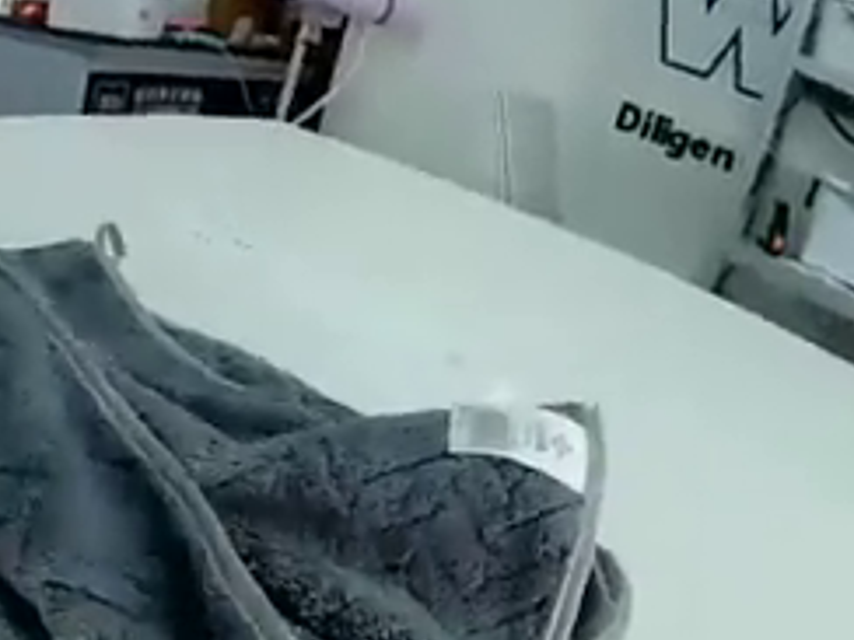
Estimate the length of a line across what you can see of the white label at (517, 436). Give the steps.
Actual size ≈ 5.1 cm
Opposite edges: (451, 416), (585, 457)
Size in pixels = √((585 - 451)² + (457 - 416)²) = 140 px
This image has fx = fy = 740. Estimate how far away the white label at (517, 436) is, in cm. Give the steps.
Depth = focal length × actual size / size in pixels = 740 × 5.1 / 140 = 27.0 cm
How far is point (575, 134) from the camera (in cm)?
288.6
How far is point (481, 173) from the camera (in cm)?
292.1
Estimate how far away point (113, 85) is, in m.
2.182
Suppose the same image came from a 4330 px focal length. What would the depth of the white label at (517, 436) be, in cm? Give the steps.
Depth = focal length × actual size / size in pixels = 4330 × 5.1 / 140 = 157.7 cm
